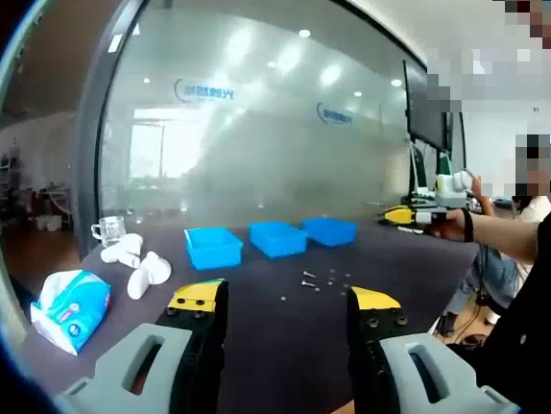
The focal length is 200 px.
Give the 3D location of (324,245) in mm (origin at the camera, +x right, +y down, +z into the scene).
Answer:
(156, 123, 626)

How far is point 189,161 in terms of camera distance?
687 millimetres

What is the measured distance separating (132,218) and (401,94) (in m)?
1.84

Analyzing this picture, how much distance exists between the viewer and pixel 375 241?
0.65 metres

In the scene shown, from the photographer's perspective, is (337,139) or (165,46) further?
(337,139)

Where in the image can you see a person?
[544, 303]

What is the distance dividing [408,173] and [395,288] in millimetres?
1317

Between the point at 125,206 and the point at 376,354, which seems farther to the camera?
the point at 125,206

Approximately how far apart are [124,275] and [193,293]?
39.0cm

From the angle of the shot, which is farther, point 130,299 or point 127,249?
point 127,249

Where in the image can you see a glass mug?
[107, 231]

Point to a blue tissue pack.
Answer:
(71, 298)

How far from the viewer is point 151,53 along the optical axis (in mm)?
522

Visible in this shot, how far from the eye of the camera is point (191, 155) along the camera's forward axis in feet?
2.25

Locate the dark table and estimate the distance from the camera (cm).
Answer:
(266, 341), 22.4 cm

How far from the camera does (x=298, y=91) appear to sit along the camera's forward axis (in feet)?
2.69

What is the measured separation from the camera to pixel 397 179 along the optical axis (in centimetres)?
124.8

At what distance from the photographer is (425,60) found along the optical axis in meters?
1.41

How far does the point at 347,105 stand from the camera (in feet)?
3.12

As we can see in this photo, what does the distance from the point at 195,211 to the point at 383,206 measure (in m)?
1.11

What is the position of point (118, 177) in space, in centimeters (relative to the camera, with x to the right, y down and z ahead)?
(-57.7, -10.1, 57.5)

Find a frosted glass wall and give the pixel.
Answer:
(266, 139)
